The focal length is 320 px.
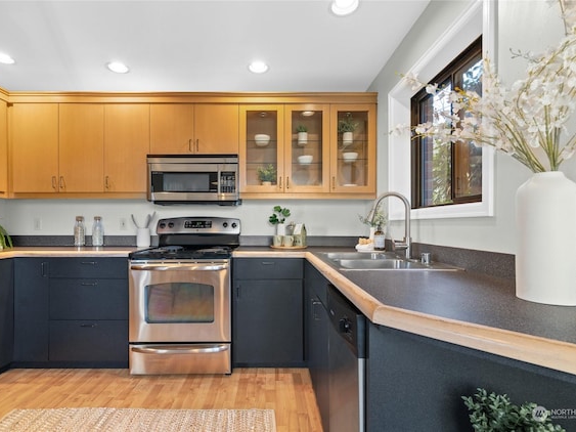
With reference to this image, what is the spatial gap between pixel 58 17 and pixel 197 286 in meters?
1.83

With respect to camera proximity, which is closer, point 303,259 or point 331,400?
point 331,400

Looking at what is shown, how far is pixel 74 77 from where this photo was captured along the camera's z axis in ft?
8.26

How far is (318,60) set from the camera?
2.33 m

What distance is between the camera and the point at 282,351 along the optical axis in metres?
2.40

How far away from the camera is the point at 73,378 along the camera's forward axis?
88.9 inches

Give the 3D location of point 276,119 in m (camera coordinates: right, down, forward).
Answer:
(-0.10, -0.82, 2.76)

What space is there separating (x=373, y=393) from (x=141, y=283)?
192 centimetres

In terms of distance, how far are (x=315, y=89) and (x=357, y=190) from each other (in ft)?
3.13

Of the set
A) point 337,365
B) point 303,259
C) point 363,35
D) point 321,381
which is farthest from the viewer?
point 303,259

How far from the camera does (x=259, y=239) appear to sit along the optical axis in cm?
301

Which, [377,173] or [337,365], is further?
[377,173]

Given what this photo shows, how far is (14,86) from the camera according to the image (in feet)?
8.76

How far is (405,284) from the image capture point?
113cm

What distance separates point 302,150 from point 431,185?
1.10 meters

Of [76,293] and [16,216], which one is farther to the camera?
[16,216]

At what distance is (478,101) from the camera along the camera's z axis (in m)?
0.91

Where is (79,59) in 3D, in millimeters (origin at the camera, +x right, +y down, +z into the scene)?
(-1472, -1099, 2253)

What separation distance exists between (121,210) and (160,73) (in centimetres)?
128

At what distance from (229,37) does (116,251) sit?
67.4 inches

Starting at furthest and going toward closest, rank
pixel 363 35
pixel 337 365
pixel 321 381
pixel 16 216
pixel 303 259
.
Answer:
pixel 16 216 > pixel 303 259 > pixel 363 35 > pixel 321 381 > pixel 337 365

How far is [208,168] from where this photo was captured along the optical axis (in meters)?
2.68

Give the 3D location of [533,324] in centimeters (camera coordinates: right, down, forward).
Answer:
(51, 22, 68)
